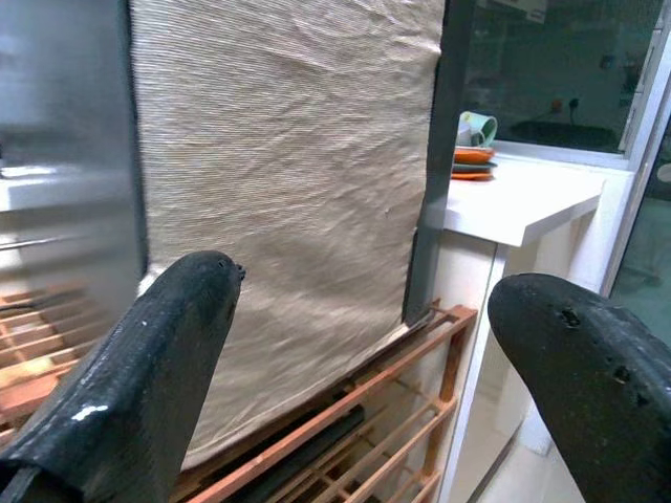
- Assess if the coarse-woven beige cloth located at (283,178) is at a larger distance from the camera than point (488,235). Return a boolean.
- False
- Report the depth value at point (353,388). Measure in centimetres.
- Depth: 48.3 centimetres.
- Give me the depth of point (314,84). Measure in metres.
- Its depth is about 0.314 metres.
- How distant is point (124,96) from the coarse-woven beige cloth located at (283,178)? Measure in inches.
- Somewhere around 4.5 inches.
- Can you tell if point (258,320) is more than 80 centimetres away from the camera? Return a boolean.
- False
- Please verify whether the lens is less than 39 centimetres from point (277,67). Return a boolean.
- True
